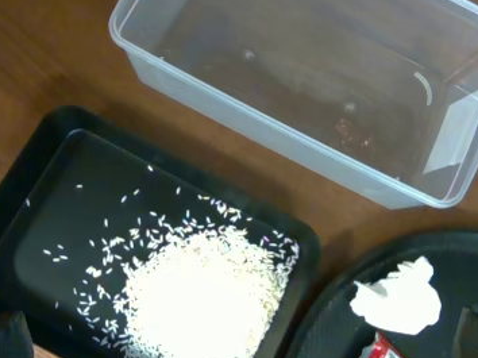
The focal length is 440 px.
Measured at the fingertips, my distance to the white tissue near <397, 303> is 32.3 centimeters.
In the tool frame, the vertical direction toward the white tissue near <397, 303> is down.
